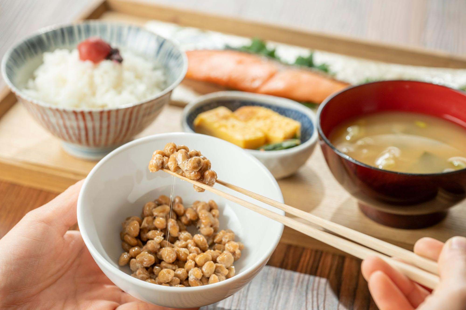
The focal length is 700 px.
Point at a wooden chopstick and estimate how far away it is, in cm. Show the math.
Location: (326, 236)
Edge pixels: (164, 170), (438, 283)
Apparent size = √((438 - 164)² + (283 - 170)²) = 296 px
True size ≈ 15.6 cm
Distance = focal length × true size / apparent size = 700 × 15.6 / 296 = 36.9 cm
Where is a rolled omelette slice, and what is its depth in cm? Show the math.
Location: (229, 128)
Edge pixels: (197, 115), (265, 142)
Apparent size = √((265 - 197)² + (142 - 115)²) = 73 px
True size ≈ 5.4 cm
Distance = focal length × true size / apparent size = 700 × 5.4 / 73 = 51.8 cm
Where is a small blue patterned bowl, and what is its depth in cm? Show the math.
Location: (274, 103)
Edge pixels: (198, 98), (313, 148)
Apparent size = √((313 - 198)² + (148 - 98)²) = 125 px
True size ≈ 9.6 cm
Distance = focal length × true size / apparent size = 700 × 9.6 / 125 = 53.8 cm
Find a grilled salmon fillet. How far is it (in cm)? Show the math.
Location: (260, 76)
Edge pixels: (188, 62), (346, 86)
Apparent size = √((346 - 188)² + (86 - 62)²) = 160 px
True size ≈ 13.7 cm
Distance = focal length × true size / apparent size = 700 × 13.7 / 160 = 59.9 cm
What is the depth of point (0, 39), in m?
0.696
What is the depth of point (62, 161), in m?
0.519
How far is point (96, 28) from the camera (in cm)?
56.9
